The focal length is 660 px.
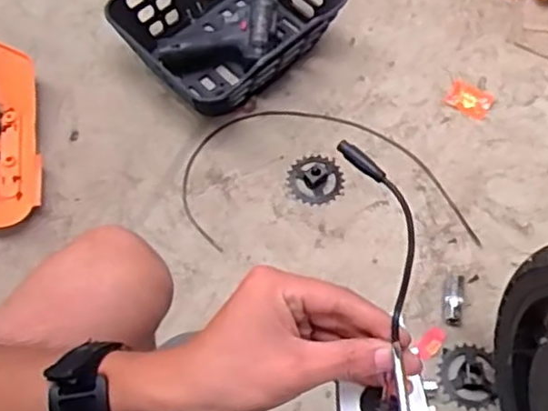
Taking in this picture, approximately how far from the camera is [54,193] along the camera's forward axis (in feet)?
3.333

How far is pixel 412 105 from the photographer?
1.088 meters

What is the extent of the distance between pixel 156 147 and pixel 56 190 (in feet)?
0.544

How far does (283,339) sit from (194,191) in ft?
2.239

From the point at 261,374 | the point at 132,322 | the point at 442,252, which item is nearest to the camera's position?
the point at 261,374

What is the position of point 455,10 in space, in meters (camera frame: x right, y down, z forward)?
(0.328, -0.352, 1.185)

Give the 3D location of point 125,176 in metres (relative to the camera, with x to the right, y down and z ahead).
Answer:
(-0.231, -0.045, 1.035)

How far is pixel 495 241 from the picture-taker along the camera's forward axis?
98.0 cm

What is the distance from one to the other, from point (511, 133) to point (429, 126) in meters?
0.134

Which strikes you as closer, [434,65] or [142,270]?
[142,270]

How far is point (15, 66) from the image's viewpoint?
108.2 centimetres

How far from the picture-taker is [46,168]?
3.376ft

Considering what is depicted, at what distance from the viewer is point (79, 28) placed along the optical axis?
1177 millimetres

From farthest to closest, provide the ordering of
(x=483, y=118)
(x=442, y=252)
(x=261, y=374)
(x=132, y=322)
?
(x=483, y=118)
(x=442, y=252)
(x=132, y=322)
(x=261, y=374)

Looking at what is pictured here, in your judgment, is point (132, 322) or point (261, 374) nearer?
point (261, 374)

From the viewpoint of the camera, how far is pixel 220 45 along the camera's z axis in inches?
43.12

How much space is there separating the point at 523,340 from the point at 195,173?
0.533m

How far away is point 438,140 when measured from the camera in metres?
1.064

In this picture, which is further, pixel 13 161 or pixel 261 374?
pixel 13 161

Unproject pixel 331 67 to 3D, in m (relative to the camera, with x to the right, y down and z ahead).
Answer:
(0.098, -0.235, 1.126)

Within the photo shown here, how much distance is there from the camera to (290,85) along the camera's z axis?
43.85 inches

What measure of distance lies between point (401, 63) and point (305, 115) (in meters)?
0.194

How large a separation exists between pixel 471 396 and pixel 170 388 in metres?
0.623
